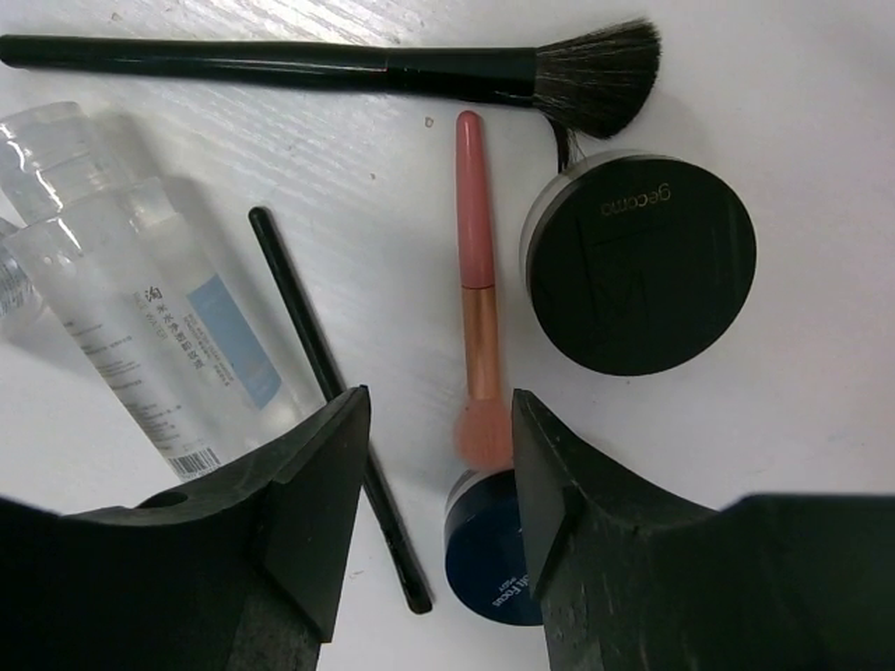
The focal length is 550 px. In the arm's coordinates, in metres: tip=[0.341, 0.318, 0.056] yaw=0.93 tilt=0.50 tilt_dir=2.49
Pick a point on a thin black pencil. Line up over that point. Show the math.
Thin black pencil: at (329, 378)
Going straight down, the gripper lands at: (443, 344)
Offset right in the picture ≈ -0.039 m
Offset up in the picture ≈ -0.011 m
Picture right, in the arm's axes = (cos(yaw), sin(yaw)) = (cos(0.93), sin(0.93)) = (0.598, 0.802)
Picture up, in the arm's axes = (-sin(yaw), cos(yaw)) = (-0.802, 0.598)
Move = offset right · picture right + offset up · picture up = -0.039 · (0.598, 0.802) + (-0.011) · (-0.802, 0.598) = (-0.014, -0.038) m
New position = tip + move = (0.341, 0.318) + (-0.014, -0.038) = (0.327, 0.280) m
Distance to move = √((-0.014)² + (-0.038)²) = 0.040 m
Already lined up (within 0.02 m)? 0.040 ≥ 0.02, so no
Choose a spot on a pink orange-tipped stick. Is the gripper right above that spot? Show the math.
Pink orange-tipped stick: at (478, 301)
Going straight down, the gripper lands at: (443, 344)
Offset right in the picture ≈ 0.012 m
Offset up in the picture ≈ 0.016 m
Picture right, in the arm's axes = (cos(yaw), sin(yaw)) = (cos(0.93), sin(0.93)) = (0.598, 0.802)
Picture up, in the arm's axes = (-sin(yaw), cos(yaw)) = (-0.802, 0.598)
Move = offset right · picture right + offset up · picture up = 0.012 · (0.598, 0.802) + 0.016 · (-0.802, 0.598) = (-0.006, 0.019) m
New position = tip + move = (0.341, 0.318) + (-0.006, 0.019) = (0.335, 0.337) m
Distance to move = √((-0.006)² + 0.019²) = 0.01992 m
Lined up (within 0.02 m)? 0.01992 < 0.02, so yes
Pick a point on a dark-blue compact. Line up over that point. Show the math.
Dark-blue compact: at (490, 559)
Going straight down, the gripper lands at: (443, 344)
Offset right in the picture ≈ 0.016 m
Offset up in the picture ≈ -0.074 m
Picture right, in the arm's axes = (cos(yaw), sin(yaw)) = (cos(0.93), sin(0.93)) = (0.598, 0.802)
Picture up, in the arm's axes = (-sin(yaw), cos(yaw)) = (-0.802, 0.598)
Move = offset right · picture right + offset up · picture up = 0.016 · (0.598, 0.802) + (-0.074) · (-0.802, 0.598) = (0.069, -0.031) m
New position = tip + move = (0.341, 0.318) + (0.069, -0.031) = (0.410, 0.287) m
Distance to move = √(0.069² + (-0.031)²) = 0.076 m
Already lined up (within 0.02 m)? 0.076 ≥ 0.02, so no
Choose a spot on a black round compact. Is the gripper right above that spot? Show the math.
Black round compact: at (641, 263)
Going straight down, the gripper lands at: (443, 344)
Offset right in the picture ≈ 0.056 m
Offset up in the picture ≈ 0.034 m
Picture right, in the arm's axes = (cos(yaw), sin(yaw)) = (cos(0.93), sin(0.93)) = (0.598, 0.802)
Picture up, in the arm's axes = (-sin(yaw), cos(yaw)) = (-0.802, 0.598)
Move = offset right · picture right + offset up · picture up = 0.056 · (0.598, 0.802) + 0.034 · (-0.802, 0.598) = (0.006, 0.065) m
New position = tip + move = (0.341, 0.318) + (0.006, 0.065) = (0.347, 0.383) m
Distance to move = √(0.006² + 0.065²) = 0.065 m
Lined up (within 0.02 m)? 0.065 ≥ 0.02, so no
